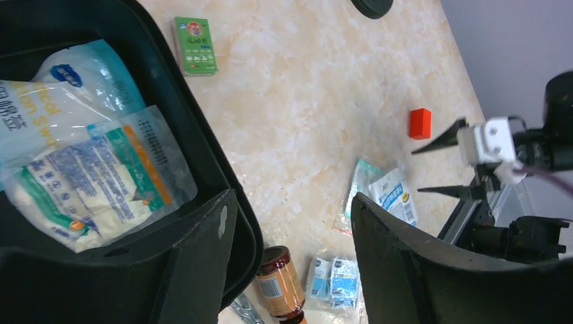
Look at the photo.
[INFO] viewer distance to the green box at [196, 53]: 302 mm
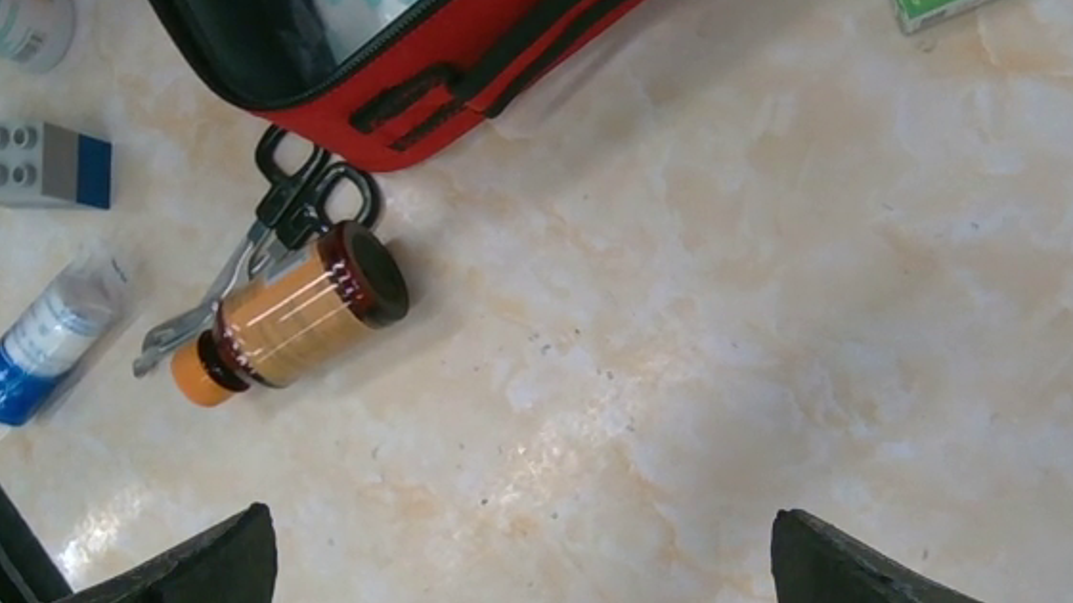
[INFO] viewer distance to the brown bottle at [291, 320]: 318 mm
